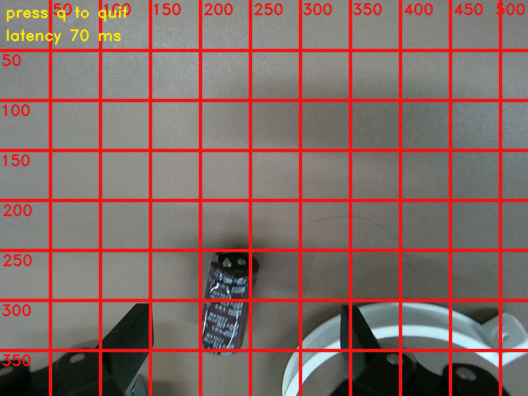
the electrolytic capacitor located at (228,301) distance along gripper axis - 1.0 in
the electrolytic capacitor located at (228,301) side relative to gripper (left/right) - Left
